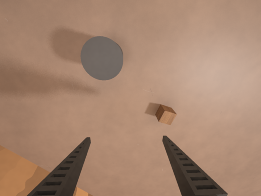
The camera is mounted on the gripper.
Is the cylinder at (101, 58) or is the block at (165, 114) the farther one from the camera?
=> the block
Is the spot at pixel (214, 132) or is the spot at pixel (10, 185) the farther one from the camera?
=> the spot at pixel (10, 185)
Is the spot at pixel (193, 123) or is the spot at pixel (57, 3) the farther one from the camera?
=> the spot at pixel (193, 123)
Is the spot at pixel (59, 29) or is the spot at pixel (159, 140) the farther one from the camera?
=> the spot at pixel (159, 140)
Distance of the spot at pixel (247, 111) from the lens in inches?
=> 9.3 inches
Work out how far the block at (165, 114) is from the cylinder at (101, 58). Use inches.
=> 5.6 inches
what is distance between the spot at pixel (57, 3) and the spot at pixel (214, 132)
Use inches.
=> 14.5 inches
